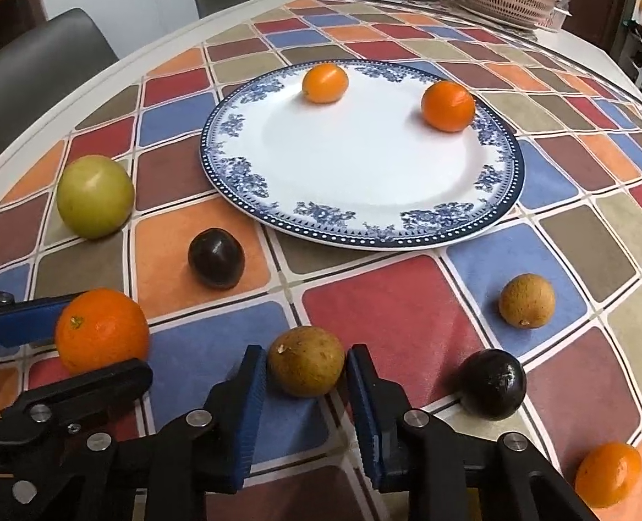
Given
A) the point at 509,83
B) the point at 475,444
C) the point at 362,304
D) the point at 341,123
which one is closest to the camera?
the point at 475,444

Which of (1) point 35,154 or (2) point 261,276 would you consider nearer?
(2) point 261,276

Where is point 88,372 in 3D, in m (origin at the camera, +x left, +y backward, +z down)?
(0.078, -0.090, 0.038)

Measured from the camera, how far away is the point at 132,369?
10.1 cm

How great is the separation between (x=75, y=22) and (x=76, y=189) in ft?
2.490

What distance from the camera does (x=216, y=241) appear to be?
0.142m

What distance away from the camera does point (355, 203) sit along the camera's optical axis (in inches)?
6.96

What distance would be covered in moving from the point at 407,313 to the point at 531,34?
73.1 cm

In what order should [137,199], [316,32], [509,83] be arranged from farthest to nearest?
[316,32], [509,83], [137,199]

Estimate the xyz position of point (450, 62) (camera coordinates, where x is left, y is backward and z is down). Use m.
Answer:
(-0.149, -0.319, -0.225)

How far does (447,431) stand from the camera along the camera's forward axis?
0.072m

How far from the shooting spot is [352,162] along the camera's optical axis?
200 mm

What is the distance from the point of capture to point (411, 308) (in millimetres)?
148

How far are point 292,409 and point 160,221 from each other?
127 millimetres

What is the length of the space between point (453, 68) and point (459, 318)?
29.7 centimetres

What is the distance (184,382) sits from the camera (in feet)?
0.418

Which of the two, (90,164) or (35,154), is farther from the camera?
(35,154)

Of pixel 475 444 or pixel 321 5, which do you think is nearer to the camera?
pixel 475 444

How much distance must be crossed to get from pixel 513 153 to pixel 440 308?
0.424ft

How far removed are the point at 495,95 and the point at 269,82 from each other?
0.714 feet

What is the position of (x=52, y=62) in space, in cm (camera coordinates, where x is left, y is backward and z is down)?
(59.3, -48.0, -44.9)

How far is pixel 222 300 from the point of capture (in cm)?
15.0

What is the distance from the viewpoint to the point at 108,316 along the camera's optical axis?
10.5 centimetres
